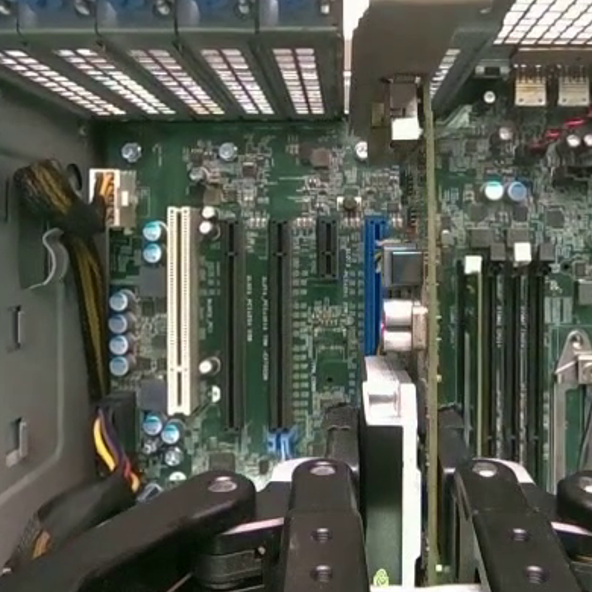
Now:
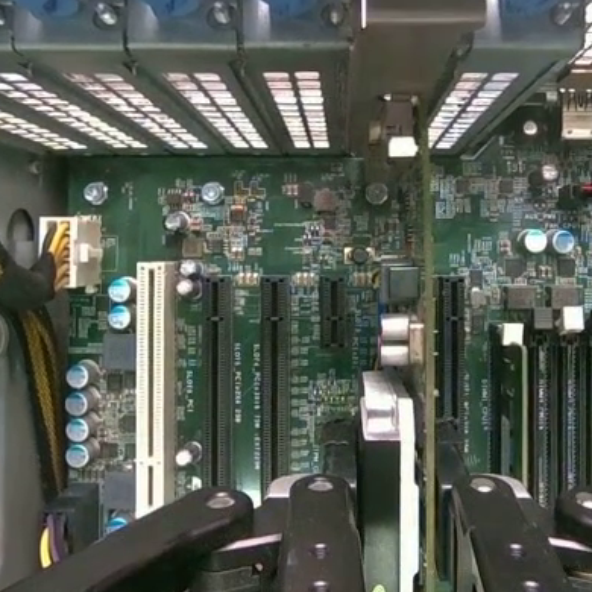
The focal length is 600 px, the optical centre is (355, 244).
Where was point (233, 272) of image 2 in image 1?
[245, 217]
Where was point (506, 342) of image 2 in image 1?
[467, 271]
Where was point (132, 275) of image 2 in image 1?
[162, 219]
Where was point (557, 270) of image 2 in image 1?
[513, 216]
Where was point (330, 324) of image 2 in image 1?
[324, 258]
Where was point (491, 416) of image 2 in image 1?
[457, 337]
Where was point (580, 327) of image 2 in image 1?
[528, 258]
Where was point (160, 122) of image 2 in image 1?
[190, 90]
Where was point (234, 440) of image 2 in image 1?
[246, 356]
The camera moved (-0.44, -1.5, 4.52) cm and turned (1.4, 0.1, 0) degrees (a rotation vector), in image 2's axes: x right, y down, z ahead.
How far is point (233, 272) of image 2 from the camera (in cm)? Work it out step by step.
In image 1: (245, 217)
Lens distortion: small
With the camera's turn undone = (245, 217) rotated by (-1.4, -0.1, 0) degrees = (244, 232)
Shift in y = 232 - 272 = -40 px
Pixels from centre = 232 - 244 = -12 px
Depth = (focal length * move down - pixels from centre * move ahead) / shift = (600 * (-1.5) - (-12) * 4.52) / (-40) = (-900 - (-54.24)) / (-40) = -845.76 / (-40) = 21.1 cm
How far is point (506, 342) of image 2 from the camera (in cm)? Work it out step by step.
In image 1: (467, 271)
Lens distortion: small
With the camera's turn undone = (467, 271) rotated by (-1.4, -0.1, 0) degrees = (466, 286)
Shift in y = 286 - 342 = -56 px
Pixels from centre = 286 - 244 = 42 px
Depth = (focal length * move down - pixels from centre * move ahead) / shift = (600 * (-1.5) - 42 * 4.52) / (-56) = (-900 - 189.84) / (-56) = -1089.84 / (-56) = 19.5 cm
